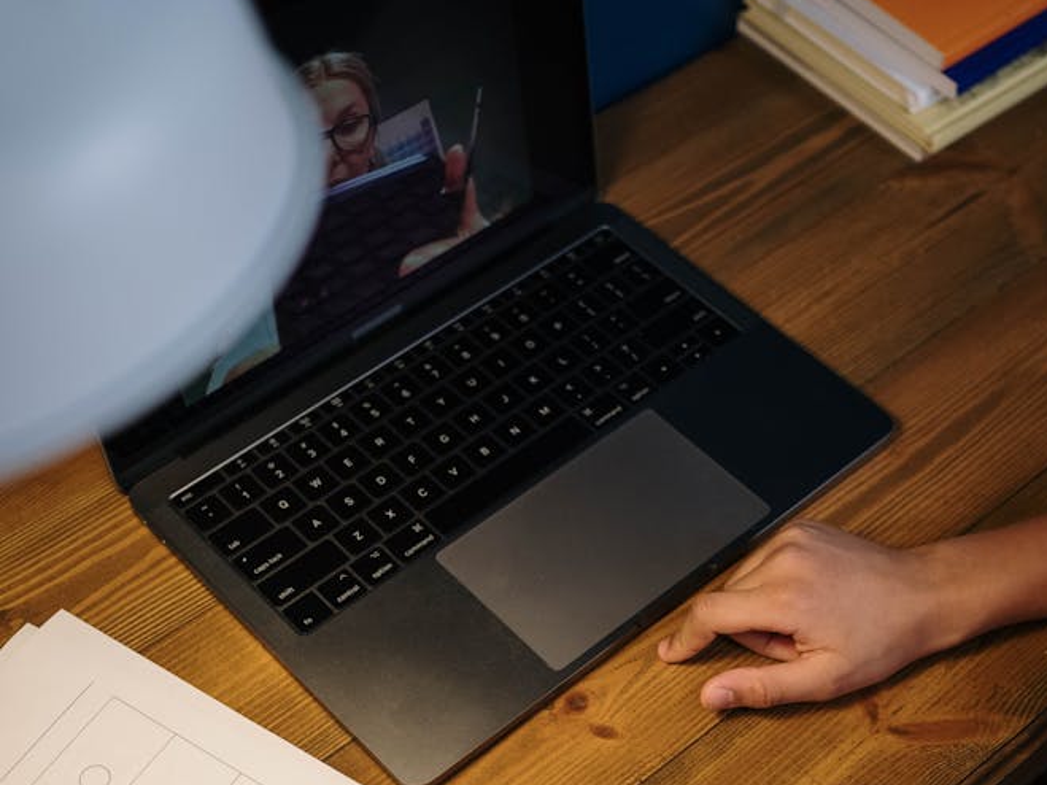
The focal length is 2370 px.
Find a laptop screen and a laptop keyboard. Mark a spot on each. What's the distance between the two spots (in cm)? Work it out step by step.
Laptop screen: at (412, 115), depth: about 86.7 cm
Laptop keyboard: at (450, 429), depth: about 89.0 cm
Difference across the image: about 11.4 cm
Depth difference = 89.0 - 86.7 = 2.3 cm
Distance = sqrt(difference across the image^2 + depth difference^2) = sqrt(11.4^2 + 2.3^2) = 11.6 cm
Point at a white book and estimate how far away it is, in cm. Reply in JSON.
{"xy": [850, 26], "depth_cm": 99.1}
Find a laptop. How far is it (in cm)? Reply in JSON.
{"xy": [475, 353], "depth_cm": 90.7}
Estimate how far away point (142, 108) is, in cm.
54.7
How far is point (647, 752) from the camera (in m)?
0.832
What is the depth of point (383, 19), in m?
0.841
